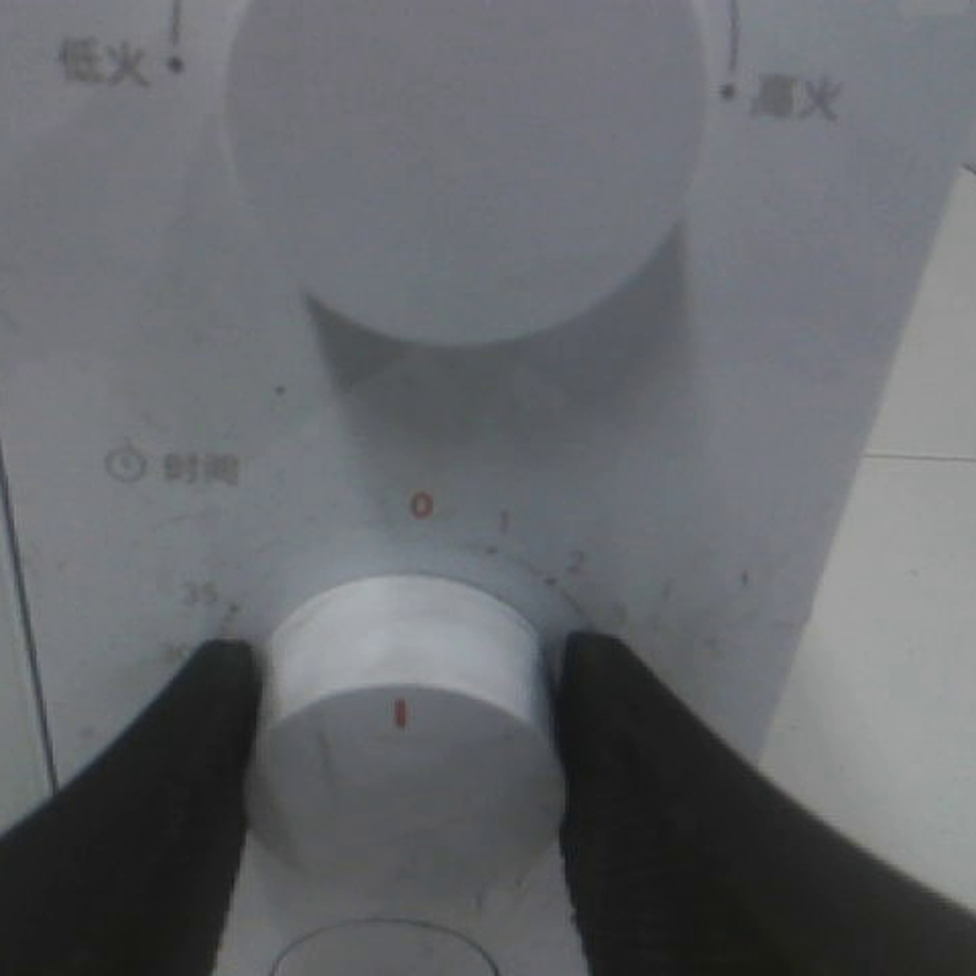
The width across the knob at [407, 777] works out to 32 millimeters.
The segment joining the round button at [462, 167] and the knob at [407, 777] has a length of 66 millimeters.
